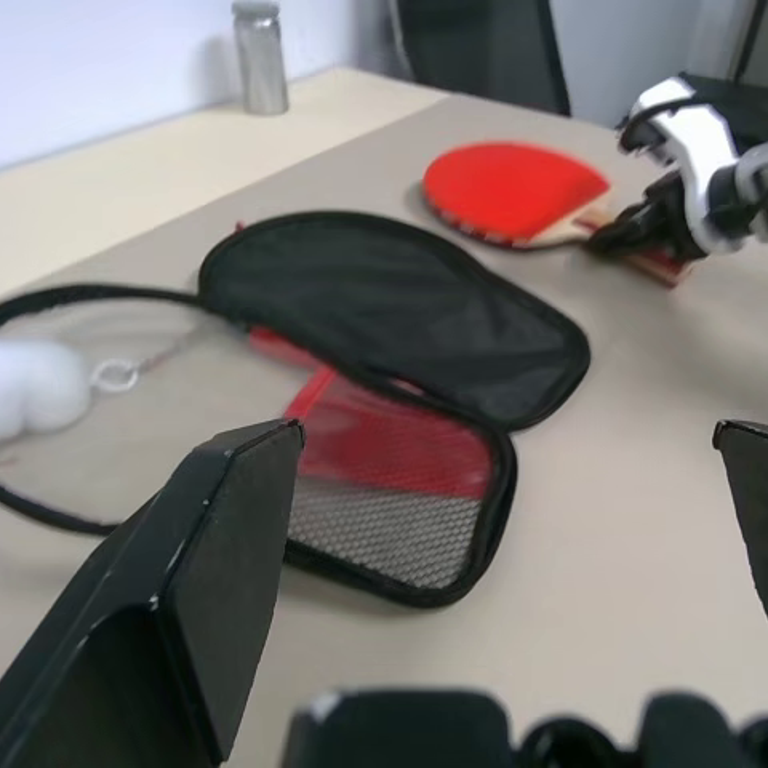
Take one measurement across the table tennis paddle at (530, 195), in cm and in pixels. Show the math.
Actual span ≈ 17.4 cm
Edges: (426, 195), (607, 195)
Span in the image = 607 - 426 = 181 px
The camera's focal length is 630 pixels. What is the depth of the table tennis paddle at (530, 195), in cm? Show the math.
Distance from the camera = focal length * actual span / span in the image = 630 * 17.4 / 181 = 60.6 cm
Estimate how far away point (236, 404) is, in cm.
36.1
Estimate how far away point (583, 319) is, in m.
0.459
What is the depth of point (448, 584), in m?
0.273
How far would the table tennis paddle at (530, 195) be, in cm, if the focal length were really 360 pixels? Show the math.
Distance from the camera = focal length * actual span / span in the image = 360 * 17.4 / 181 = 34.6 cm
